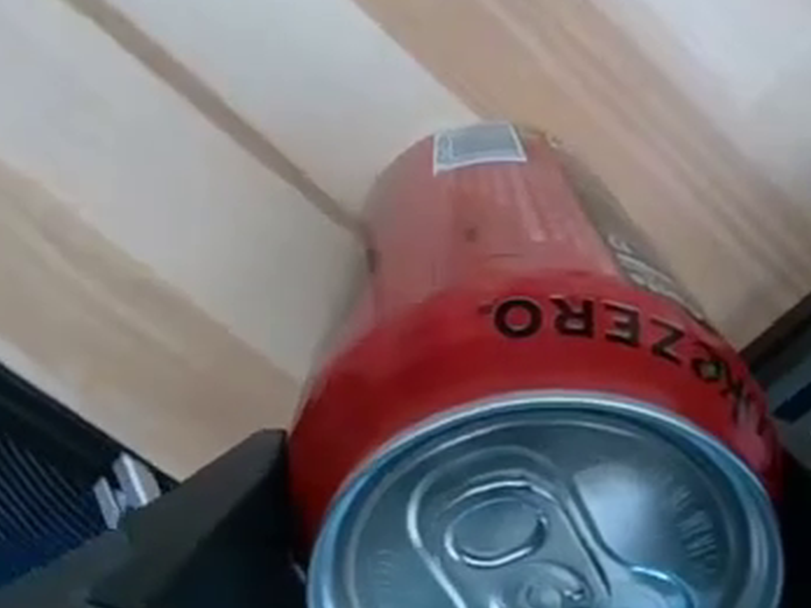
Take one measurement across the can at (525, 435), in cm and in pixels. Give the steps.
Actual span ≈ 5.4 cm
Endpoints: (289, 442), (771, 429)
Apparent span = √((771 − 289)² + (442 − 429)²) = 482 px
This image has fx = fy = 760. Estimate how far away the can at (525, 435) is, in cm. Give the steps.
Depth = focal length × actual span / apparent span = 760 × 5.4 / 482 = 8.5 cm
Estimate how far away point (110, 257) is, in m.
0.200
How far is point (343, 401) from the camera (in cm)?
8.4
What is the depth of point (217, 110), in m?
0.181
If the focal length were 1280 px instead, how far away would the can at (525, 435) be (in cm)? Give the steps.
Depth = focal length × actual span / apparent span = 1280 × 5.4 / 482 = 14.3 cm
